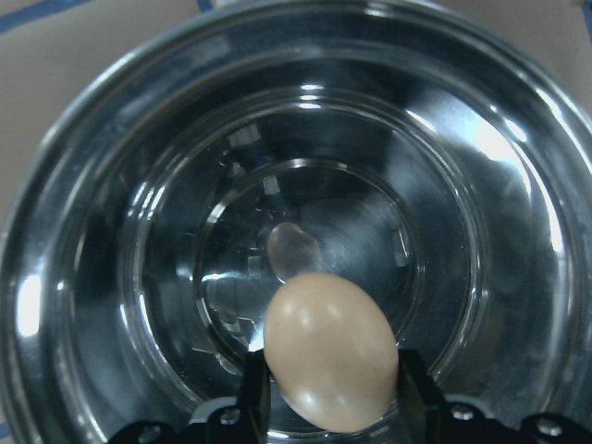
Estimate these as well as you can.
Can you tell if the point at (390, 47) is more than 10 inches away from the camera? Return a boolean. False
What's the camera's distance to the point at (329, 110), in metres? ~0.218 metres
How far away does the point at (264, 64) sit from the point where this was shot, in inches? ~7.0 inches
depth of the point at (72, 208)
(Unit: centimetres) ~16.6 centimetres
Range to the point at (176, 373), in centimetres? ~23.1 centimetres
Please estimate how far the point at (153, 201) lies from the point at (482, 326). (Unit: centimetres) ~18.2 centimetres
